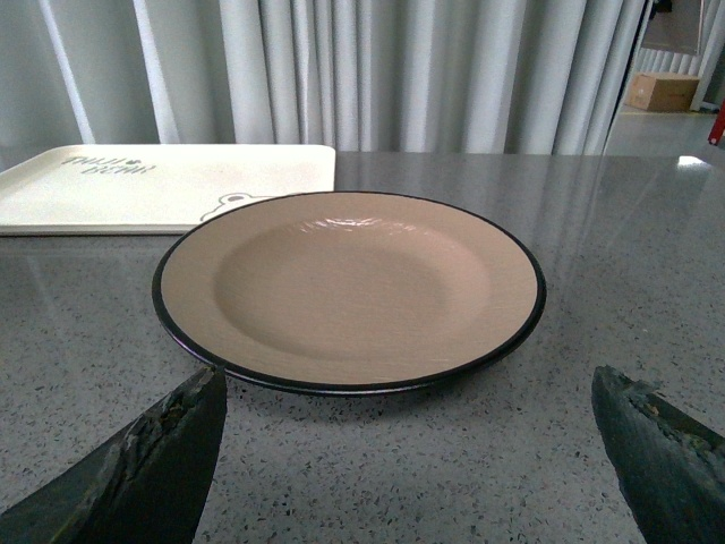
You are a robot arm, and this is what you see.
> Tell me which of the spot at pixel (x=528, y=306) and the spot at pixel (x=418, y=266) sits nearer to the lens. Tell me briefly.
Closer: the spot at pixel (x=528, y=306)
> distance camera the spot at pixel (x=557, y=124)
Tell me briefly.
The spot at pixel (x=557, y=124) sits about 669 mm away.
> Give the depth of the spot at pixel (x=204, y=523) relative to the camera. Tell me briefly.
Close to 181 mm.
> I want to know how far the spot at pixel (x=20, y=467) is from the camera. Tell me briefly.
Maybe 202 mm.
